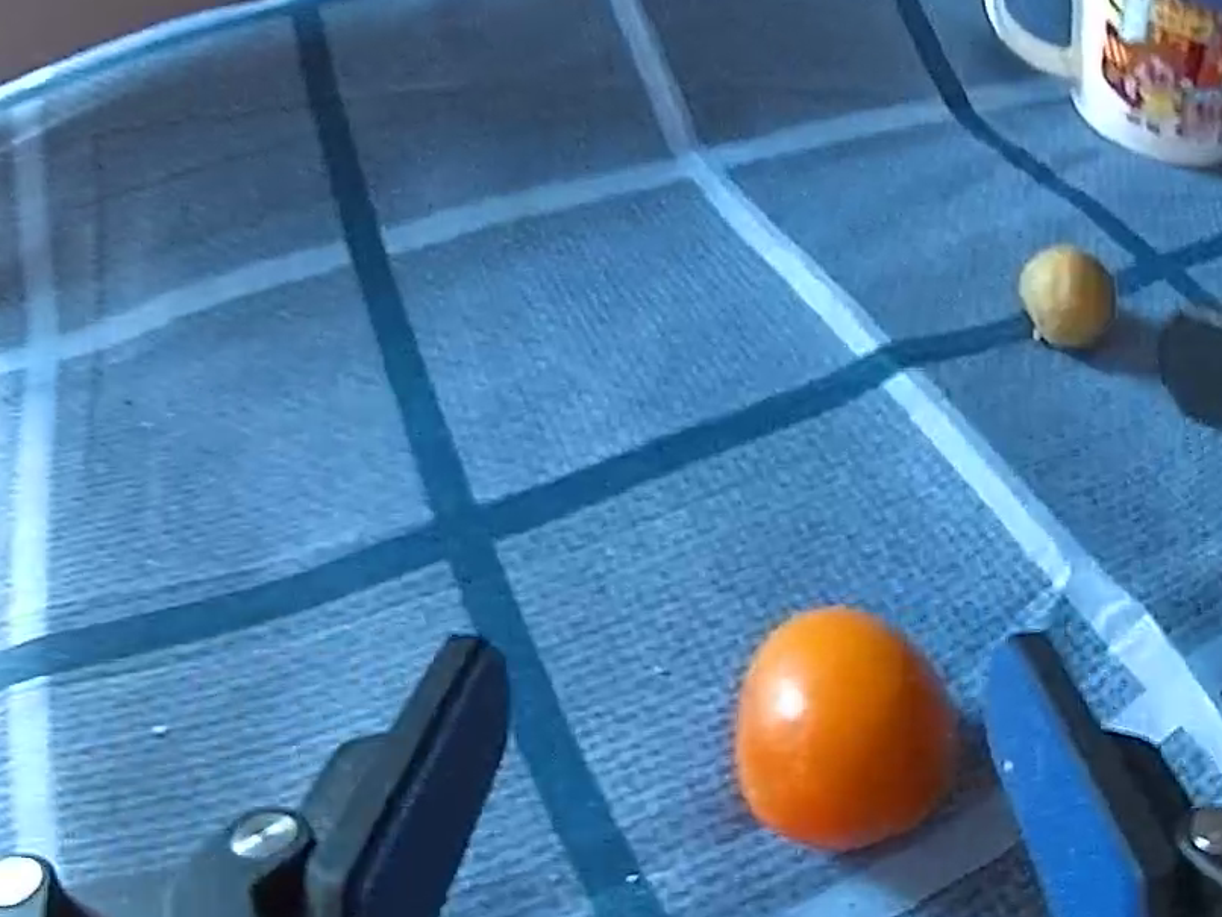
Operator: Depth of the small fruit near (1068,297) from the viewer?
1. 41.7 centimetres
2. 22.0 centimetres
Robot: 2
Operator: Do you know how wide the orange fruit near (843,726) is?
1. 1.7 centimetres
2. 3.4 centimetres
3. 0.8 centimetres
Robot: 2
